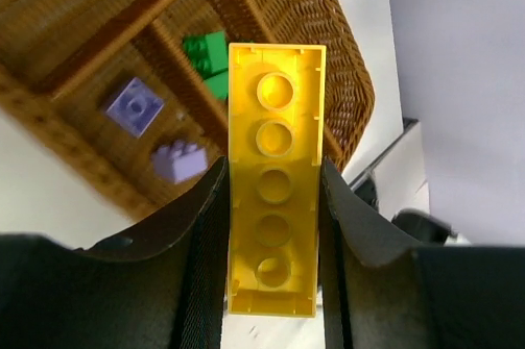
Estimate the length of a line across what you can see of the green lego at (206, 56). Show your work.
Real size ≈ 3.4 cm
Opposite edges: (202, 36), (210, 76)
Apparent size = sqrt((210 - 202)^2 + (76 - 36)^2) = 41 px
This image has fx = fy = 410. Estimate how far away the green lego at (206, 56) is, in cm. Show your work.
Depth = focal length * real size / apparent size = 410 * 3.4 / 41 = 34.0 cm
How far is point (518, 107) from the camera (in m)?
0.64
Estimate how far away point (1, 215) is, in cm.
26.7
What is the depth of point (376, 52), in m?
0.64
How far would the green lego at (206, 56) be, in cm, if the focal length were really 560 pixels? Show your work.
Depth = focal length * real size / apparent size = 560 * 3.4 / 41 = 46.4 cm
